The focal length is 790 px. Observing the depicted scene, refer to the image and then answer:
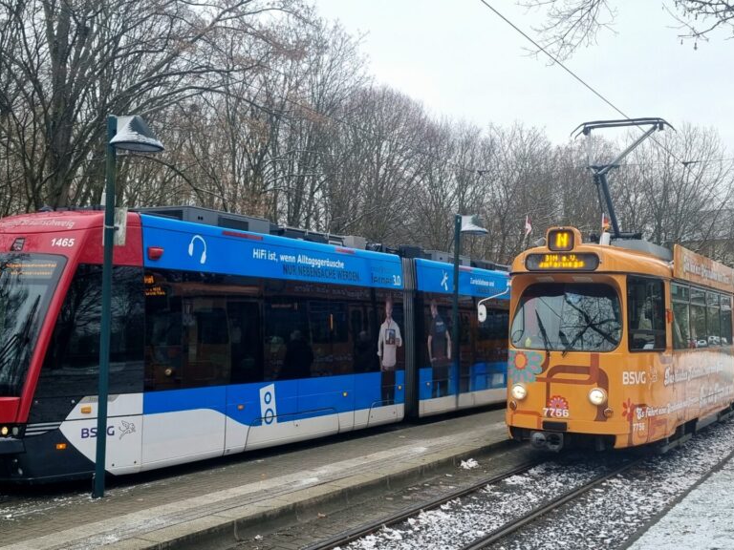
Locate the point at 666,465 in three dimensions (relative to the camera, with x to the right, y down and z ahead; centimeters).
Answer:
(439, 279, 1156)

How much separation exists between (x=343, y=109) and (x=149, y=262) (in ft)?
77.6

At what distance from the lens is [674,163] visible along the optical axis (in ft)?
118

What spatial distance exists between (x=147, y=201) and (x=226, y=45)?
1011 centimetres

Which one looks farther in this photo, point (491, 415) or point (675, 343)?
point (491, 415)

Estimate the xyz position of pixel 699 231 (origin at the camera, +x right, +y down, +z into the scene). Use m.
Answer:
(15.56, -2.04, 36.96)

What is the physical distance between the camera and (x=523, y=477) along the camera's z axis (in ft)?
34.3

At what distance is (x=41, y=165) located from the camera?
15.9 m

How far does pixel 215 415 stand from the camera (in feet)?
32.5

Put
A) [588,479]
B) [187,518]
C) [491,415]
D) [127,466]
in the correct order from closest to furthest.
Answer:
[187,518], [127,466], [588,479], [491,415]

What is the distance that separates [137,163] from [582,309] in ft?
50.1

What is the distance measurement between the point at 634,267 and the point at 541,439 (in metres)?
2.62

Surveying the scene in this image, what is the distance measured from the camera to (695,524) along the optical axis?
25.4 ft

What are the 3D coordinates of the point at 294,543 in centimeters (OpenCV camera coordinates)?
(-65, 244, 720)

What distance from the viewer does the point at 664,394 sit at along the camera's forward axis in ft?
35.8

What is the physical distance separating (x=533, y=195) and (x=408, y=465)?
2783 cm

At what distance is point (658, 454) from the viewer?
476 inches

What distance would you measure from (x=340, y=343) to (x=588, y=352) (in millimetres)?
3855

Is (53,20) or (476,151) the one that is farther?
(476,151)

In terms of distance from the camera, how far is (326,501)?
8.35m

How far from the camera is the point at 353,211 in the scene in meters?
32.2

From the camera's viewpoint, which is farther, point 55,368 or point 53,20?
point 53,20

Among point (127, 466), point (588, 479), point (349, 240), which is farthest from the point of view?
point (349, 240)
